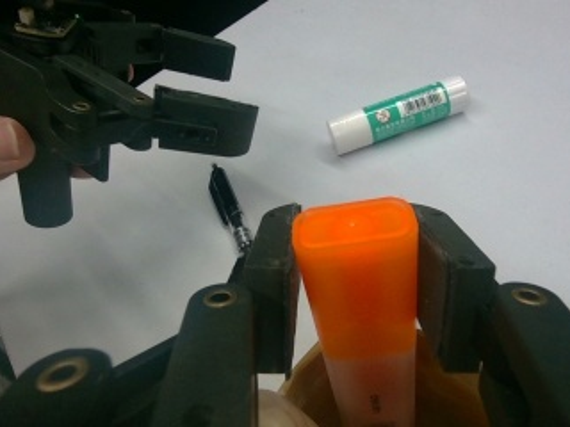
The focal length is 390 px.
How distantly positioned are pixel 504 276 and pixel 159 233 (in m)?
0.220

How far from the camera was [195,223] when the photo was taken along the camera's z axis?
0.276 metres

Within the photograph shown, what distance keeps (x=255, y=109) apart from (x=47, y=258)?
22.3 cm

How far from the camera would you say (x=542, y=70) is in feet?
0.872

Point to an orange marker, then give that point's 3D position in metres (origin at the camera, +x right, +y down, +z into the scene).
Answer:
(357, 267), at (0.013, 0.010, 0.068)

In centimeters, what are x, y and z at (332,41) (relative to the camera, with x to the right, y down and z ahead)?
(4.7, -16.8, 37.5)

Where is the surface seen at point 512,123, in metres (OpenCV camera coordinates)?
(0.151, -0.060, 0.244)

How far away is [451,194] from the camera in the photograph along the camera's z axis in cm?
22.5

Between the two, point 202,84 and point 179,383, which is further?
point 202,84

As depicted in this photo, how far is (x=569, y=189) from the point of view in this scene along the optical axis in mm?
202

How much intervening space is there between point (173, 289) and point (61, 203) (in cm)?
7.8

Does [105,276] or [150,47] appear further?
[105,276]

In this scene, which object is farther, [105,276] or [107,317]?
[105,276]

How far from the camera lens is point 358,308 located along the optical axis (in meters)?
0.072

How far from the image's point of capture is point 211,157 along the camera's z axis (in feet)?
1.038

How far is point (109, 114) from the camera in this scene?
14.8cm

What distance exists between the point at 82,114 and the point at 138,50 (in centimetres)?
10.5

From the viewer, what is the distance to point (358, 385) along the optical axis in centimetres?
8.5
